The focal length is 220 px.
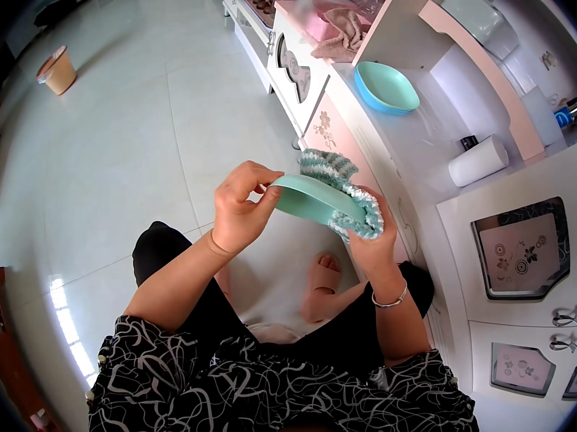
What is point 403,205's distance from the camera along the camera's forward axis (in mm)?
366

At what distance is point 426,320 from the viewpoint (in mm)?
389

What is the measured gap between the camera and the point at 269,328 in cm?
49.0

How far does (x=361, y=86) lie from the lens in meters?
0.337

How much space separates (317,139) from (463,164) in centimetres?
37.9

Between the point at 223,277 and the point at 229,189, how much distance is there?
1.522 feet

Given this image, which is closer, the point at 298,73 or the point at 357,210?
the point at 357,210

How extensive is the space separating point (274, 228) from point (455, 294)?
1.930 feet

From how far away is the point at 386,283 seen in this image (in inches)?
9.93

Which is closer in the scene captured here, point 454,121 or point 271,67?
point 454,121

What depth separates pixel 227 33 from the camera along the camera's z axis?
2.867 ft

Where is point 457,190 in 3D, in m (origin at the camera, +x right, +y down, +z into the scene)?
(0.350, -0.053, 0.360)

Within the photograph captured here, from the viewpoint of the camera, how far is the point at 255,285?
66.0cm

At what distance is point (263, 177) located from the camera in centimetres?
22.6

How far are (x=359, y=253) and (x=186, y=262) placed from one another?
0.209 metres

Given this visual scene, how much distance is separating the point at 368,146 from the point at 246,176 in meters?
0.287

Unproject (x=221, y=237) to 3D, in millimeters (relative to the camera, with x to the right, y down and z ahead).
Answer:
(-74, 24, 239)

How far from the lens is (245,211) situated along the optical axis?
0.223 m

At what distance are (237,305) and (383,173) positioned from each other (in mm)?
537

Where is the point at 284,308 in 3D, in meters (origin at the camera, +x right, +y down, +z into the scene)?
(-0.014, 0.304, 0.683)

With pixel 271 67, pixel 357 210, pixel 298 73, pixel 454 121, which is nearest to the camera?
pixel 357 210

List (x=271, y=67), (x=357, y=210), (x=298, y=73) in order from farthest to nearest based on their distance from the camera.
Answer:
(x=271, y=67) > (x=298, y=73) > (x=357, y=210)
